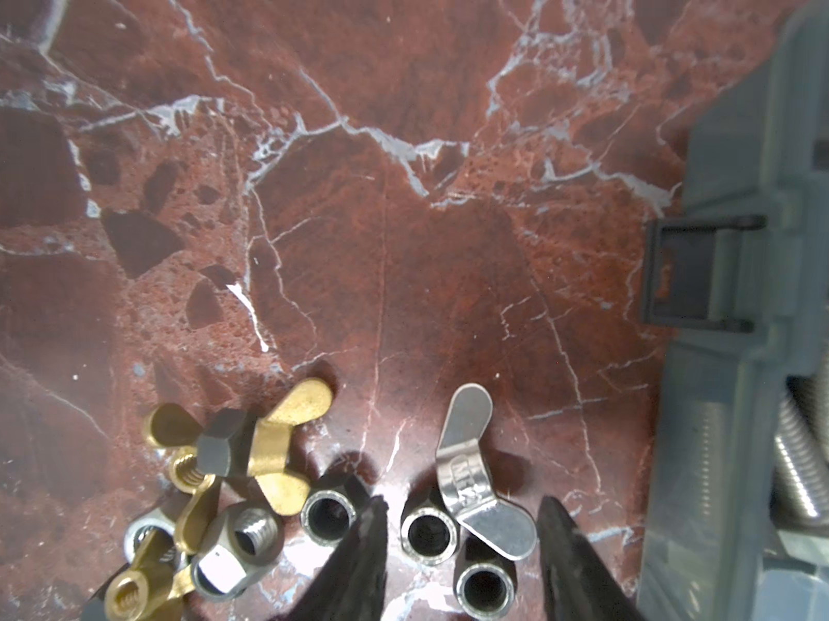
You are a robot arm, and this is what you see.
Q1. The silver nut at (234, 559) lands on which side, left or right, if the image is flipped side-to-side?
A1. Right

Q2. Measuring distance in pixels from the image's bottom edge, which of the silver nut at (234, 559) or the brass wing nut at (307, 402) is farther?
A2. The brass wing nut

